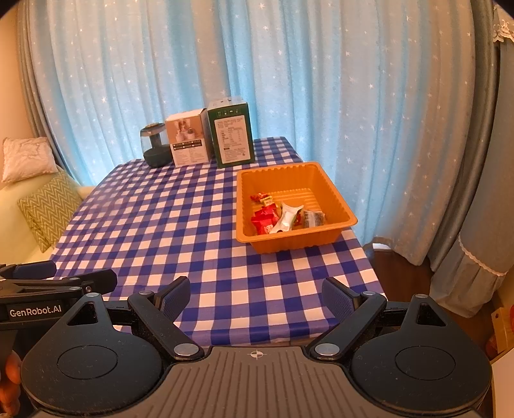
Q: What's the camera depth reading for the green milk carton box seen at (229, 115)?
A: That's 68.7 cm.
Q: What distance is there between the green milk carton box seen at (229, 115) and the orange plastic tray seen at (295, 185)?
A: The distance is about 30.3 cm.
Q: is the orange plastic tray seen at (295, 185) over 40 cm wide
(yes/no)
A: No
